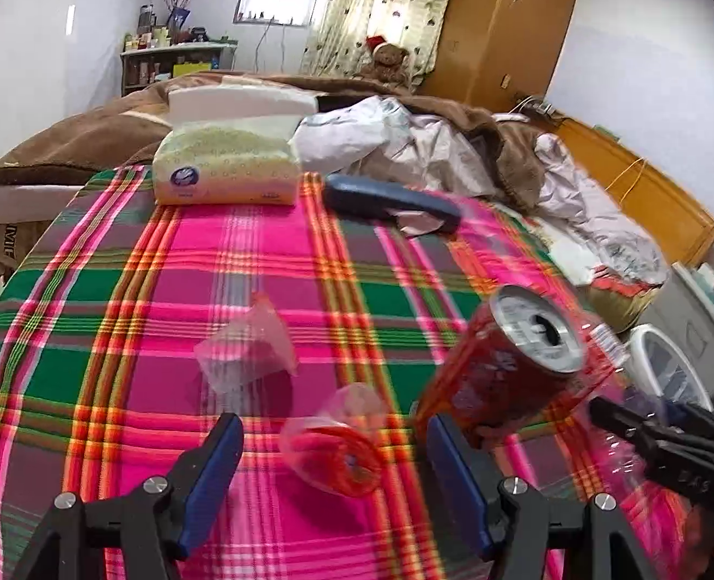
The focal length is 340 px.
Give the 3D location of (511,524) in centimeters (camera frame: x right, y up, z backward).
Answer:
(3.8, -5.3, -5.8)

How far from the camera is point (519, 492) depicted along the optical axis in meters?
0.067

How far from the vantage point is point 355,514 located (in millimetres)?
121

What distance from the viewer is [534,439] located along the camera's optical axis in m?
0.174

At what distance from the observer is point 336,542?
0.109 metres

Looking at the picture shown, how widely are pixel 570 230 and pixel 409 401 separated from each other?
113.7 cm

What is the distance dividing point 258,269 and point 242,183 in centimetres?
9.6

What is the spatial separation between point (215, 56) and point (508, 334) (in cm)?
235.5

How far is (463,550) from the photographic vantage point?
0.378 ft

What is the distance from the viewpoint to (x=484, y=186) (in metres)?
0.843

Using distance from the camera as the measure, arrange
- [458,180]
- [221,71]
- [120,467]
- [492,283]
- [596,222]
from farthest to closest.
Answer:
[221,71], [596,222], [458,180], [492,283], [120,467]

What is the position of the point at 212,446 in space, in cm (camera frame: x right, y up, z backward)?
(-4.3, -4.6, -8.5)

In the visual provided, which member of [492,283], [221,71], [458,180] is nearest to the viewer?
[492,283]

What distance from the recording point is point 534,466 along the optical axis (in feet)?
0.522

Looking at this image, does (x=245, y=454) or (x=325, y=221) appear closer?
(x=245, y=454)

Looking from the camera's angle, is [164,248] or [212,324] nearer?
[212,324]

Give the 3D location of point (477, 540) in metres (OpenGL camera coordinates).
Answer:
(0.030, -0.057, -0.059)

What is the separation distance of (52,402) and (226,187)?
0.218 m

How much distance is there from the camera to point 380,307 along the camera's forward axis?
0.229 metres

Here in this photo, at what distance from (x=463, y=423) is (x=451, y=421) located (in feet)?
0.103

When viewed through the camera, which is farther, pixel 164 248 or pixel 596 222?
pixel 596 222

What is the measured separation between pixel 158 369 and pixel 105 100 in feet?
7.243

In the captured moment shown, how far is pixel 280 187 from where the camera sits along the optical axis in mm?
288
